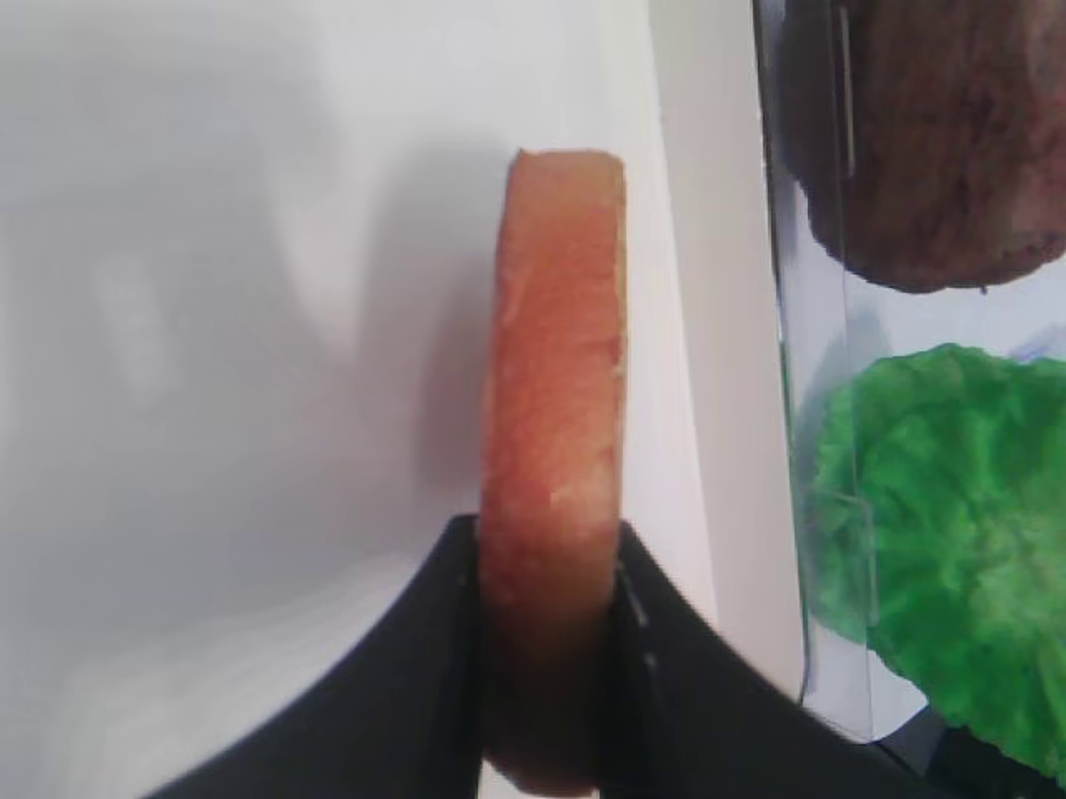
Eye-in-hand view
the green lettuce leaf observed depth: 23.1 centimeters
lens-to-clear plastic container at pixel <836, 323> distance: 24.2 centimeters
